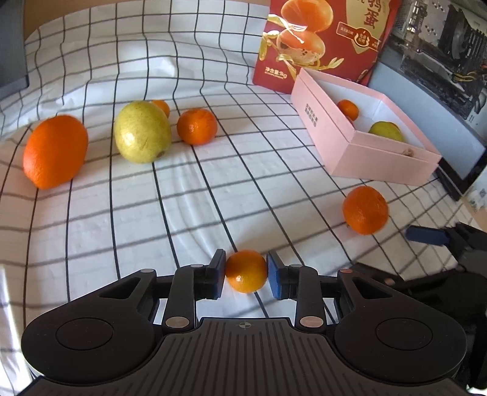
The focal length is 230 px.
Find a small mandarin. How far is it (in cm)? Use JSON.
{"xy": [246, 270], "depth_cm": 13.2}
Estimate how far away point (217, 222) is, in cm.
19.5
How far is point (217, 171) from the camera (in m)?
0.234
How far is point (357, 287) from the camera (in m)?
0.082
